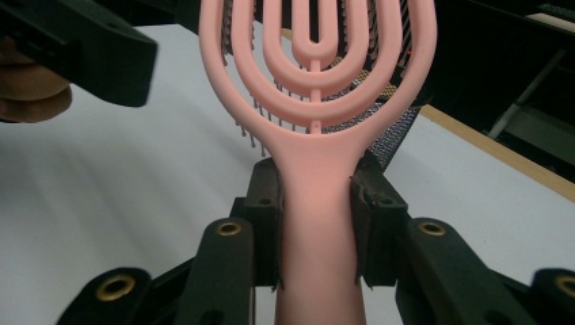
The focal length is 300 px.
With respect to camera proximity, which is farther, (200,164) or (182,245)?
(200,164)

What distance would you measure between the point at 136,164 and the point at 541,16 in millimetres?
1366

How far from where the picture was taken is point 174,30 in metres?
0.468

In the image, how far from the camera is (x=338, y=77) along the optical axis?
93 mm

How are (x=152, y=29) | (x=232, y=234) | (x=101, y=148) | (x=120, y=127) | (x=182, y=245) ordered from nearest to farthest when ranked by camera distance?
1. (x=232, y=234)
2. (x=182, y=245)
3. (x=101, y=148)
4. (x=120, y=127)
5. (x=152, y=29)

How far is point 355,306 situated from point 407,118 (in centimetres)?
18.3

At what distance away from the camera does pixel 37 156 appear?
229mm

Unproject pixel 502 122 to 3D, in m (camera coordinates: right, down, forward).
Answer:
(1.053, -0.195, 1.429)

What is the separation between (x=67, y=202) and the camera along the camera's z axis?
8.05 inches

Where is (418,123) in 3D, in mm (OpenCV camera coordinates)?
(178, -52, 398)

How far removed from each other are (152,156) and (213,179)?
58 mm

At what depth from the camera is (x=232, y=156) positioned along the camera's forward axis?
0.274 meters

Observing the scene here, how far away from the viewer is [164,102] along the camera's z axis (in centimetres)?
31.8

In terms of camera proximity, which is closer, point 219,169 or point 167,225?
point 167,225

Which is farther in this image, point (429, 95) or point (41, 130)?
point (41, 130)

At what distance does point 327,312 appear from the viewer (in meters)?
0.075

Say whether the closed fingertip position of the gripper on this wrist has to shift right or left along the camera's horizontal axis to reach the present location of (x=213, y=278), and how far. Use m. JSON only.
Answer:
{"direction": "left", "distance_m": 0.022}

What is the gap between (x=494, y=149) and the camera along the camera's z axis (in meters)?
0.423

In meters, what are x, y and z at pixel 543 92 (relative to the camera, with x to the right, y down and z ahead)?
(1.168, -0.318, 1.335)

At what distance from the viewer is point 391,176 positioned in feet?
0.976

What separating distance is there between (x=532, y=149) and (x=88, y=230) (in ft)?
6.006

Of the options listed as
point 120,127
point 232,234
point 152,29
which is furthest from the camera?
point 152,29

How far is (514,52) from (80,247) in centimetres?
172.0

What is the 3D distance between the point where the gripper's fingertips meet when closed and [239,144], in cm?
18.7

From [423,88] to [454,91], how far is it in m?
1.586

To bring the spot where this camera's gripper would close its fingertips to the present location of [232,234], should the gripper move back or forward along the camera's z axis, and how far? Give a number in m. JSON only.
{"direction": "back", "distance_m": 0.049}

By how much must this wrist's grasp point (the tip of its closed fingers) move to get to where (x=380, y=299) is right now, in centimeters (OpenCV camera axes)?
(5.3, 8.5, 8.2)
